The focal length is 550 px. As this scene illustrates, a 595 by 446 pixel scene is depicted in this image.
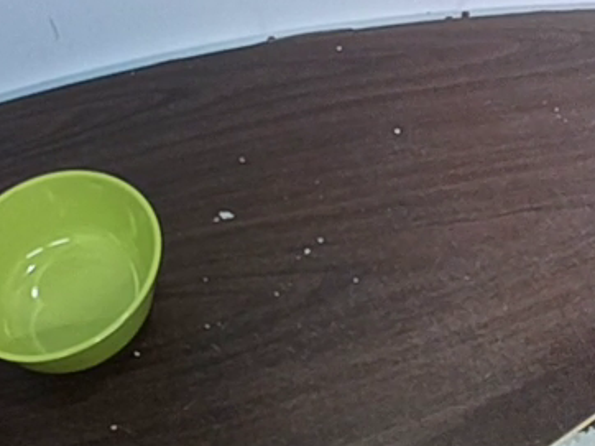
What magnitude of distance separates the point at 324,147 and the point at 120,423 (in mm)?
221

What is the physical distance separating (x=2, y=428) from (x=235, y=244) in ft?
0.55

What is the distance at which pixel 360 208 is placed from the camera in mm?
340

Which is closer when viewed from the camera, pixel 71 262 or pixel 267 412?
pixel 267 412

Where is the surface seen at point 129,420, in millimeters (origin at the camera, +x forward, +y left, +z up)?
(251, 82, -97)

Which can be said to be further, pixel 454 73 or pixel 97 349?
pixel 454 73

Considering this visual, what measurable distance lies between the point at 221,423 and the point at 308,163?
0.18 metres

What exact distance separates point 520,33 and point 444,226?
26.4 cm

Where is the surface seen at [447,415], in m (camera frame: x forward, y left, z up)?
(0.257, -0.076, -0.094)

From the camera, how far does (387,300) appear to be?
0.30 metres

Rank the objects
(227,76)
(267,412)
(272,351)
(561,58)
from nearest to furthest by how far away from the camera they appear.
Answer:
(267,412) < (272,351) < (227,76) < (561,58)

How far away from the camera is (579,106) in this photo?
1.359 feet

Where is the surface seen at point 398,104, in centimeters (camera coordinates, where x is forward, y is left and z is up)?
(40.4, -7.6, 8.8)

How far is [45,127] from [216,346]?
8.98 inches

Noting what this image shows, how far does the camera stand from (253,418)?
0.26 m

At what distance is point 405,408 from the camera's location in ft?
0.85

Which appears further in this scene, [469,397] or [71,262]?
[71,262]

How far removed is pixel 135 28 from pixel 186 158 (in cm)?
15.6

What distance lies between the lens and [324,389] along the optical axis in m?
0.27

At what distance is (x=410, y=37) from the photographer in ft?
1.52

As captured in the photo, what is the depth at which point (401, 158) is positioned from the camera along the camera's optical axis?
36.7 centimetres

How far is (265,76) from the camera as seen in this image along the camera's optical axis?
42.3 centimetres

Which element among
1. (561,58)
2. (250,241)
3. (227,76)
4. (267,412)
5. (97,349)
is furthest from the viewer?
(561,58)
